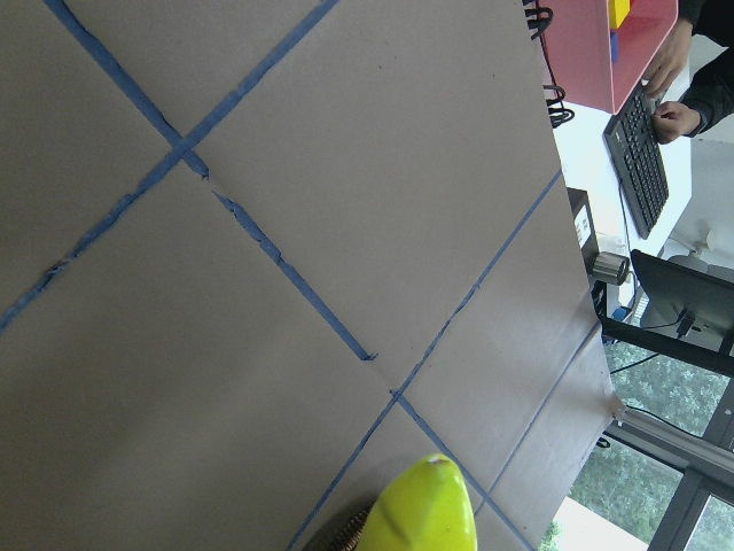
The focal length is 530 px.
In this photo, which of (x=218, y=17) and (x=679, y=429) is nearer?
(x=218, y=17)

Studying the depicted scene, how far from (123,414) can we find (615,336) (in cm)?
106.1

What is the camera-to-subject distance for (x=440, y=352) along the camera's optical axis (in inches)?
26.88

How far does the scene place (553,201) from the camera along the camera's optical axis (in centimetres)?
77.5

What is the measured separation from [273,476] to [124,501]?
0.15 meters

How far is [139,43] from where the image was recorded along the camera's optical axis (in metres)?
0.34

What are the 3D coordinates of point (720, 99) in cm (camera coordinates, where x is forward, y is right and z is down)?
(123.7, 82.4, -41.8)

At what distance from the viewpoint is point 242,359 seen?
46.5 cm

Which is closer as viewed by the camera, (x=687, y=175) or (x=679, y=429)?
(x=679, y=429)

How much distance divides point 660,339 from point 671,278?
0.676 feet

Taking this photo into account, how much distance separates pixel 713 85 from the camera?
1250 millimetres

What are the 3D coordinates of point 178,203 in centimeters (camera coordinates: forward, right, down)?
(38.4, -13.6, -5.4)

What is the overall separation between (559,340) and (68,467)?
0.78 metres

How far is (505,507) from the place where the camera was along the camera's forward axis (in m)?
0.99

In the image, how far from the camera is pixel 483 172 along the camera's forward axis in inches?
24.83

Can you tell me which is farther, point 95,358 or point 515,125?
point 515,125

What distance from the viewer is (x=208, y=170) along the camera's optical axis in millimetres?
391

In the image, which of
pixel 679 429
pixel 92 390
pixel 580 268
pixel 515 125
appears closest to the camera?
pixel 92 390

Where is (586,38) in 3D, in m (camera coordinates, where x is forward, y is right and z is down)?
(0.737, 0.303, -0.332)

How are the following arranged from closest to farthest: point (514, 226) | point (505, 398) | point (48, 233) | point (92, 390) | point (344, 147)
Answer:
point (48, 233) → point (92, 390) → point (344, 147) → point (514, 226) → point (505, 398)

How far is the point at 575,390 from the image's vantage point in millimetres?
1070

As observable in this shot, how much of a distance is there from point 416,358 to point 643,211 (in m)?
0.92

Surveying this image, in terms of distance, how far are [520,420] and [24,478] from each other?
29.74 inches
